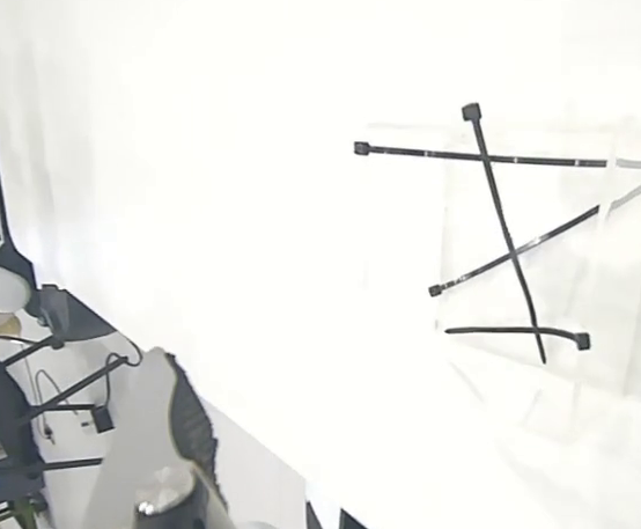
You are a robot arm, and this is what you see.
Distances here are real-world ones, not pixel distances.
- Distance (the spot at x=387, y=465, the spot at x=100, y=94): 36.5 cm.
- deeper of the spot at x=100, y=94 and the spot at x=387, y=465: The spot at x=100, y=94.
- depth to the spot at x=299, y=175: 29.2 cm.
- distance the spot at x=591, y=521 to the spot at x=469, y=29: 19.5 cm.
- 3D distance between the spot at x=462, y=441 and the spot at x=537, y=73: 15.5 cm.
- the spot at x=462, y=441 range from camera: 22.3 cm.
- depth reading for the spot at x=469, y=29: 19.8 cm.
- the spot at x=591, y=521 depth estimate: 17.4 cm.
